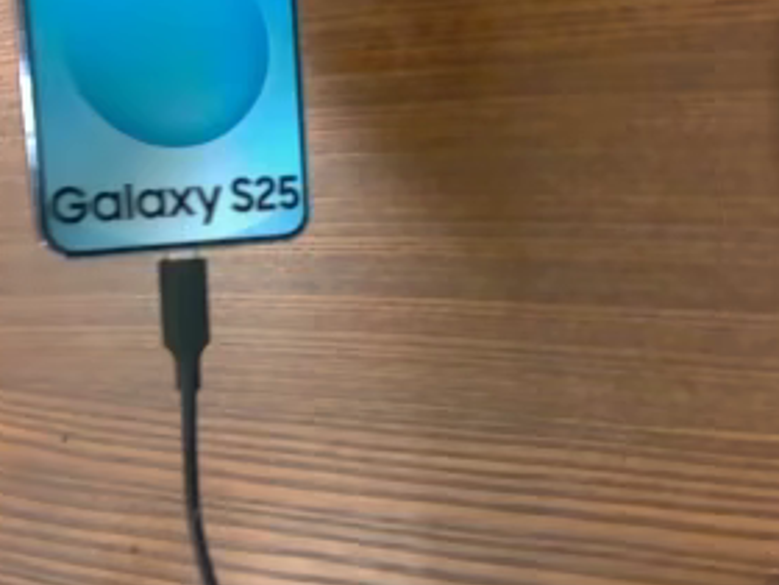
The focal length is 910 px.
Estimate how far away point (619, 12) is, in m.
0.271
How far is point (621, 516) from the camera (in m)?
0.279
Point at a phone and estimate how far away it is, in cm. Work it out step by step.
Location: (157, 6)
Opposite edges: (21, 22), (294, 5)
Span in the image = sqrt((294 - 21)**2 + (22 - 5)**2) = 274 px
True span ~ 6.4 cm
Distance = focal length * true span / span in the image = 910 * 6.4 / 274 = 21.3 cm
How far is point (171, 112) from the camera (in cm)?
21.5
